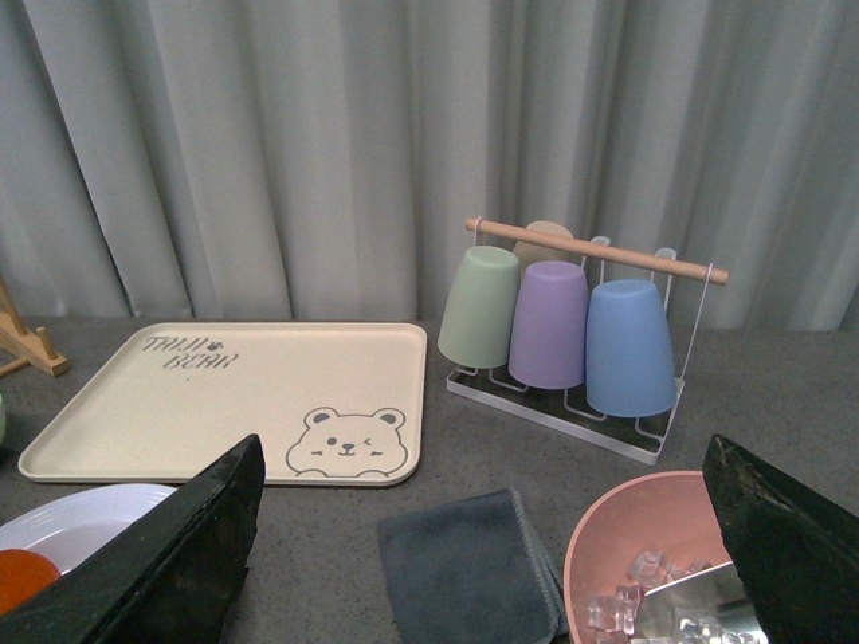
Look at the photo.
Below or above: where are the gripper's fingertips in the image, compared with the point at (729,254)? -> below
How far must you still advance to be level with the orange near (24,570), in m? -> 0.145
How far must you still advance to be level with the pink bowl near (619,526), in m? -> 0.162
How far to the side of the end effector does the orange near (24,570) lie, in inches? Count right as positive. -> -10.8
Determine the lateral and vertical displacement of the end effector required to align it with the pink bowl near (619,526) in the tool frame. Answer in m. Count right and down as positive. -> 0.116, 0.218
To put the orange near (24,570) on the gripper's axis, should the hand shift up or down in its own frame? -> down
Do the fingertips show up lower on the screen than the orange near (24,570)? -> no
